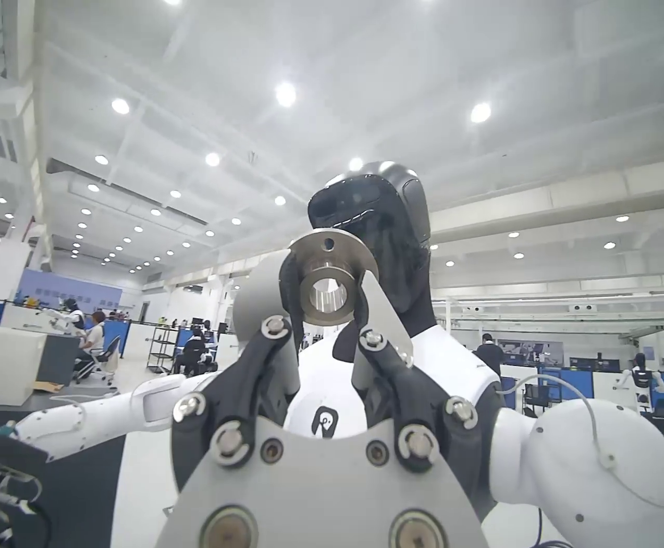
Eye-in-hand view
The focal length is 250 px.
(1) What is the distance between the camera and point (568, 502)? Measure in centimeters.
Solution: 18.1 centimeters
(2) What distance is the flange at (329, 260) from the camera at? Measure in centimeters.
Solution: 13.4 centimeters
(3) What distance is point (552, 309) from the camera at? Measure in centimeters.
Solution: 727.8 centimeters
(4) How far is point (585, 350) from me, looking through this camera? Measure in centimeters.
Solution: 658.0 centimeters
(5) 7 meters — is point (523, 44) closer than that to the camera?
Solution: yes
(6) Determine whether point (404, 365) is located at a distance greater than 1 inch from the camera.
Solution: yes
